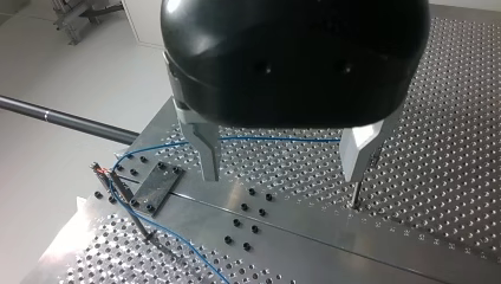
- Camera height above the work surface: 488 mm
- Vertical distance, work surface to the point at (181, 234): 0 mm
